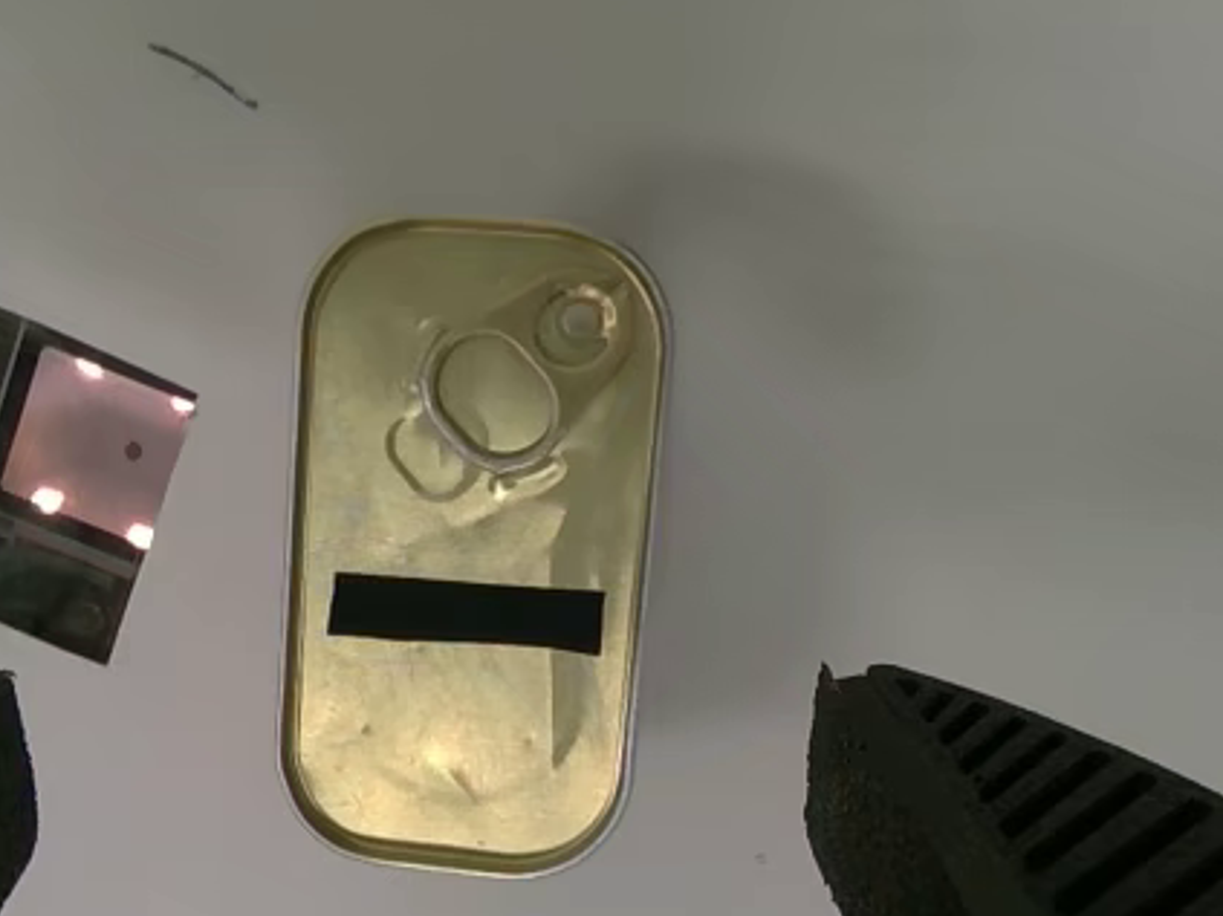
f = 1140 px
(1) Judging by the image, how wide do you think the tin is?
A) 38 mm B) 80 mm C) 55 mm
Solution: C
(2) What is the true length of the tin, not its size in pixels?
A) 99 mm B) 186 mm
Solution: A
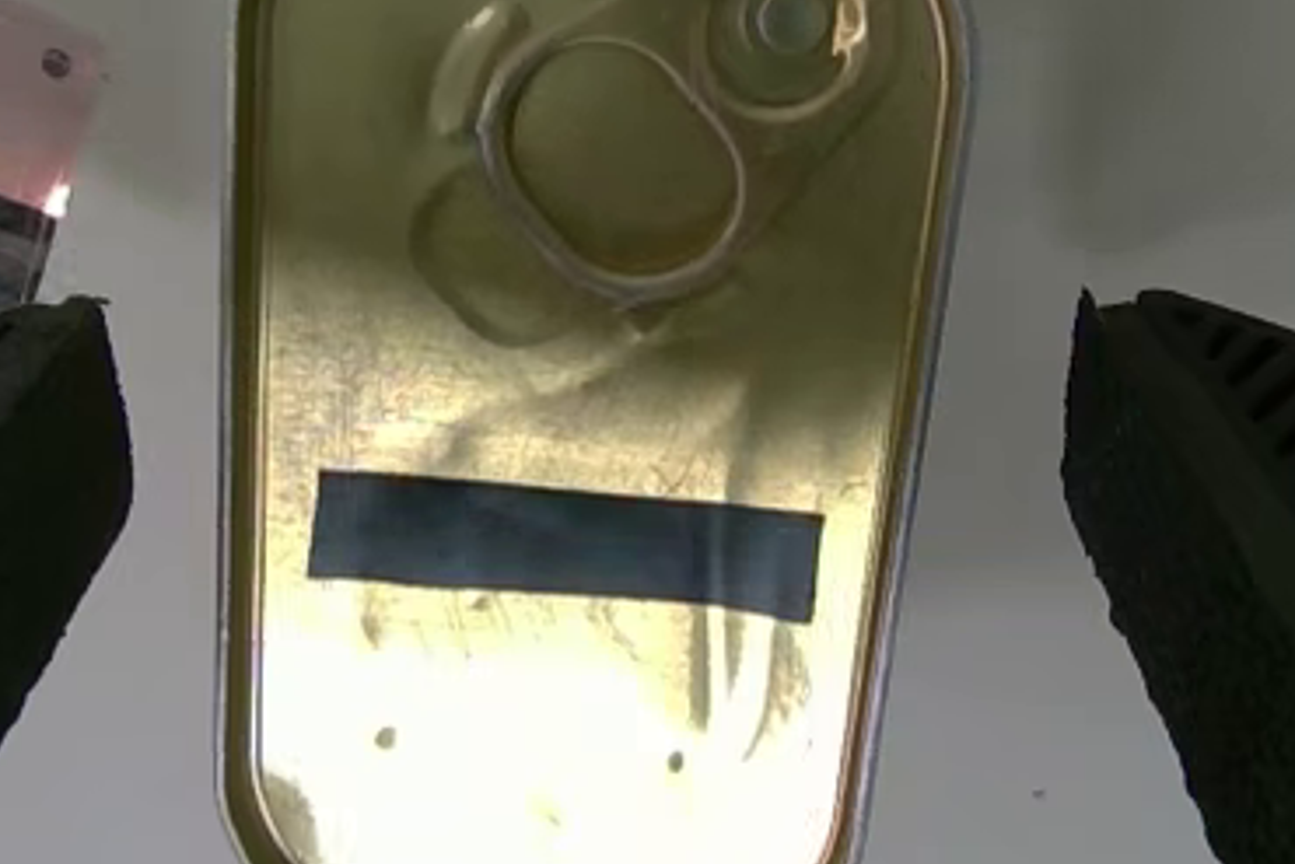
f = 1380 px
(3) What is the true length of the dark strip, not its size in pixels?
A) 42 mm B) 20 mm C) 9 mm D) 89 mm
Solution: A
